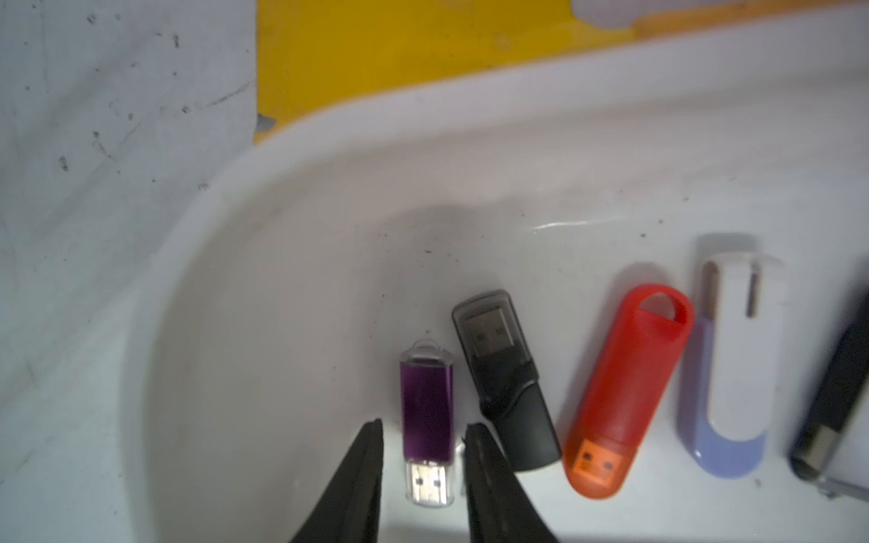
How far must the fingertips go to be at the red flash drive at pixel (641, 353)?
6.7 centimeters
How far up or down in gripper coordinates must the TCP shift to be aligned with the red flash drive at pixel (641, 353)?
up by 2.7 centimeters
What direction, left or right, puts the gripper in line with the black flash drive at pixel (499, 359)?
right
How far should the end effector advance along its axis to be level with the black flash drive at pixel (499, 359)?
1.1 centimeters
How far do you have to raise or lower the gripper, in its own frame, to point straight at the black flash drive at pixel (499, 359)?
up by 2.1 centimeters
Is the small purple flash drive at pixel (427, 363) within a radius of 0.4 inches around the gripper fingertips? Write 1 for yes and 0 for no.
0
